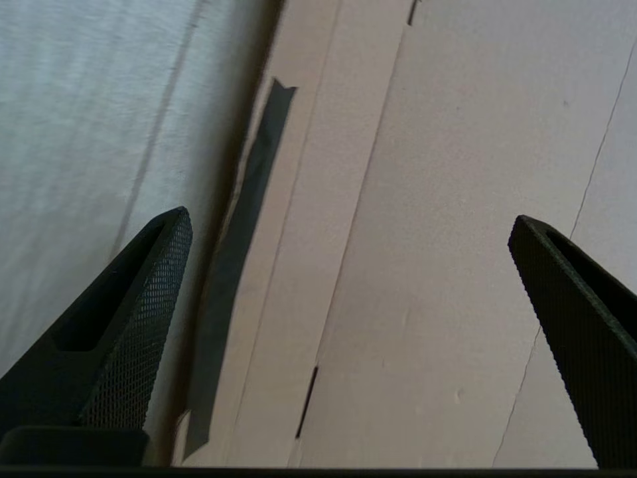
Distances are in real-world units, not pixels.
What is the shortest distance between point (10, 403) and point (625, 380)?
0.354 feet

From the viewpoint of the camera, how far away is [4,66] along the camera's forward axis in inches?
5.43

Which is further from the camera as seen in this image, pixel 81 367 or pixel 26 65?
pixel 26 65

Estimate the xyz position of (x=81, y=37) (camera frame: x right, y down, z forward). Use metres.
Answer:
(-0.083, -0.071, 0.150)

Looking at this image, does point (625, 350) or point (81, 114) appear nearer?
point (625, 350)

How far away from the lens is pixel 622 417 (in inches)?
3.23

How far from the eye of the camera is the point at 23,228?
15.2 centimetres

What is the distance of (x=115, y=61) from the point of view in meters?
0.158

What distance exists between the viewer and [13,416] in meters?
0.064

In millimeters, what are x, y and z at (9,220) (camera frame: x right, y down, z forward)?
(-108, -7, 149)

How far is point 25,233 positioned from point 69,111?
4.7 cm

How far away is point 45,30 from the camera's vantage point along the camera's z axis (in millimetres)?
142

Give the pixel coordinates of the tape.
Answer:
(242, 232)

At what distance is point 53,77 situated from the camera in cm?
14.7

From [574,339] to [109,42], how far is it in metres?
0.174

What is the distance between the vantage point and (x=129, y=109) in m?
0.165

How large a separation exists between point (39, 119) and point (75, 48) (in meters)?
0.028
